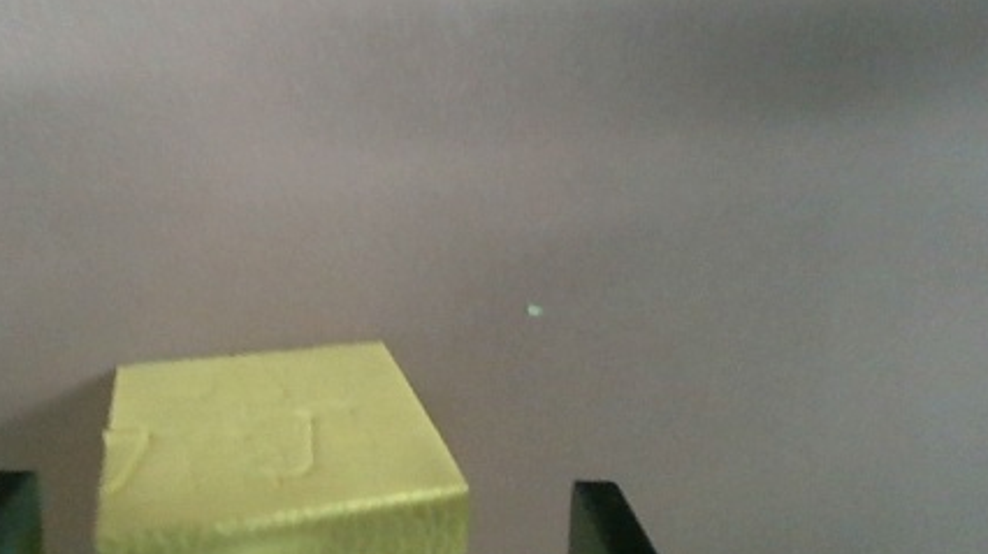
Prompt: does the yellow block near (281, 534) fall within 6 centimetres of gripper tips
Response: Yes.

